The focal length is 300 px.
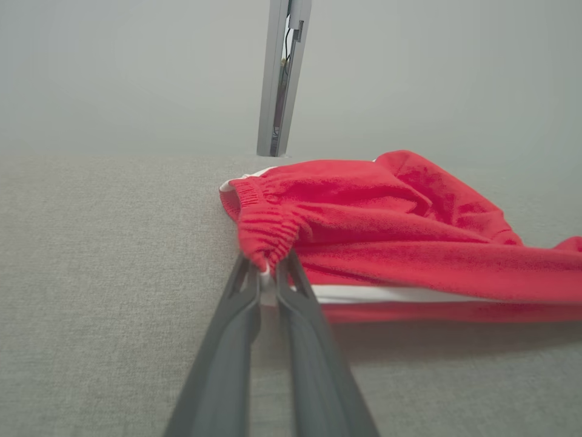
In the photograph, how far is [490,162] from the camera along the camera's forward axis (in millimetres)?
802

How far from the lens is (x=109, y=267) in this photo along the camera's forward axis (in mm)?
192

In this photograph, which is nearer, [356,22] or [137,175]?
[137,175]

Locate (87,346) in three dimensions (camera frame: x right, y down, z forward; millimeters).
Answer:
(-108, 68, 147)

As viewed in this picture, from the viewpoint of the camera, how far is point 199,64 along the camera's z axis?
558mm

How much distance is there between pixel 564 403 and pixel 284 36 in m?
0.624

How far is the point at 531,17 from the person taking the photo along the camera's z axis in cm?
62.2

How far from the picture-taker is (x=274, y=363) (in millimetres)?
156

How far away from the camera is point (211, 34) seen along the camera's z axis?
0.536 m

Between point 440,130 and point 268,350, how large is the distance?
736 millimetres

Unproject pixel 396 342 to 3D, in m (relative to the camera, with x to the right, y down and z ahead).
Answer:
(0.063, 0.075, 0.178)

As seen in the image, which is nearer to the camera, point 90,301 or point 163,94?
point 90,301

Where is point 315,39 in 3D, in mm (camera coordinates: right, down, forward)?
(46, -342, 582)

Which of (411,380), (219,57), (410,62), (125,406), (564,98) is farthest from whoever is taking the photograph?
(564,98)

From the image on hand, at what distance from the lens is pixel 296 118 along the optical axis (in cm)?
66.1

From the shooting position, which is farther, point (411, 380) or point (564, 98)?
point (564, 98)

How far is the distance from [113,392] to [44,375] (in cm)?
3.7

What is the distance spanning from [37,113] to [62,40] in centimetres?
15.4

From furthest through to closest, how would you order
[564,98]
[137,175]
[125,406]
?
[564,98], [137,175], [125,406]

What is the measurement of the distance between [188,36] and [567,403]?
0.662 meters

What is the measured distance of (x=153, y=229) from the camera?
9.01 inches

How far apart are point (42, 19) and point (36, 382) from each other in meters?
0.613

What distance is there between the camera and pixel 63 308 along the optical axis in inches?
6.40
